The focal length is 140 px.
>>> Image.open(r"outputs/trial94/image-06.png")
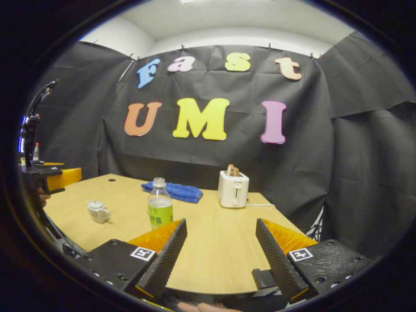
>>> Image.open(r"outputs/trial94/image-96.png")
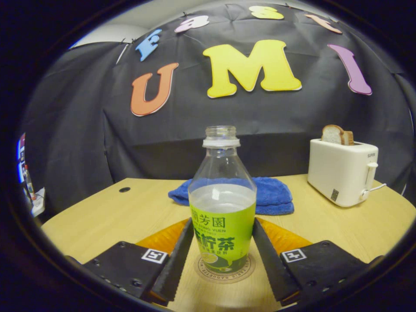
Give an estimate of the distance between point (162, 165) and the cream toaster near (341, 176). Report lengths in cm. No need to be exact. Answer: About 67 centimetres
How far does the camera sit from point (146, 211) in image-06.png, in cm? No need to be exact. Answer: About 49 centimetres
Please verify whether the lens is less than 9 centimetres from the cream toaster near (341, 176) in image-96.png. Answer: No
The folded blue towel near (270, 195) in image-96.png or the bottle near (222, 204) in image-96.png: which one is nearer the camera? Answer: The bottle
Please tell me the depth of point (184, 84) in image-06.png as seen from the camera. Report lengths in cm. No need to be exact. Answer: About 91 centimetres
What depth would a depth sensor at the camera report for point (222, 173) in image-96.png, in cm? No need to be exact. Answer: About 10 centimetres
